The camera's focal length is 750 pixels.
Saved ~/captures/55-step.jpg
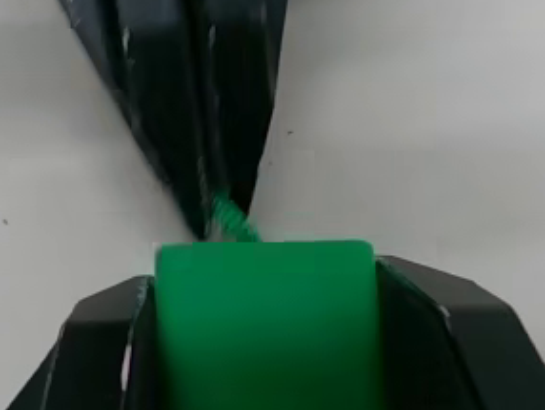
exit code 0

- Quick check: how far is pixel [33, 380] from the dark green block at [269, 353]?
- Approximately 28 millimetres.
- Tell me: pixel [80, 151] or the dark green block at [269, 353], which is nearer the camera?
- That would be the dark green block at [269, 353].
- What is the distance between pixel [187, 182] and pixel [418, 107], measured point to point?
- It comes to 60 millimetres.
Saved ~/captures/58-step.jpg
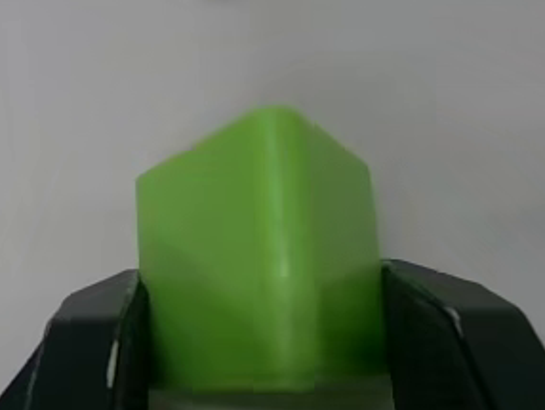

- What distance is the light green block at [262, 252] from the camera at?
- Somewhere near 80 millimetres.
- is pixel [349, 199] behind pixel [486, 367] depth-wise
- yes
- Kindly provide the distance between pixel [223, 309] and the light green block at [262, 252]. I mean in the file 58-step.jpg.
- Around 8 millimetres.
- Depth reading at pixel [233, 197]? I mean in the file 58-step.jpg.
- 84 millimetres, roughly.
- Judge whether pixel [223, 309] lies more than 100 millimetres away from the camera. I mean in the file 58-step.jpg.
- no
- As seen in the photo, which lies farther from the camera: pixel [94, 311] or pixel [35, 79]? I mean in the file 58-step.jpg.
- Pixel [35, 79] is farther.
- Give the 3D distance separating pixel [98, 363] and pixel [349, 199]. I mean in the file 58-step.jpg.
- ~38 millimetres
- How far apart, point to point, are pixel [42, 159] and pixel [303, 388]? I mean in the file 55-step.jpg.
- I'd say 65 millimetres.
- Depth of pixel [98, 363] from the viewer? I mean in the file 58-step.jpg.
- Looks like 69 millimetres.
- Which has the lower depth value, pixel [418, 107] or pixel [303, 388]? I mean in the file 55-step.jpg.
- Going with pixel [303, 388].
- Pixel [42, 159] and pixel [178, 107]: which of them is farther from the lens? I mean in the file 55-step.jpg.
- I think pixel [42, 159].
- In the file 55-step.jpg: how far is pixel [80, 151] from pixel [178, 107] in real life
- Just about 39 millimetres.
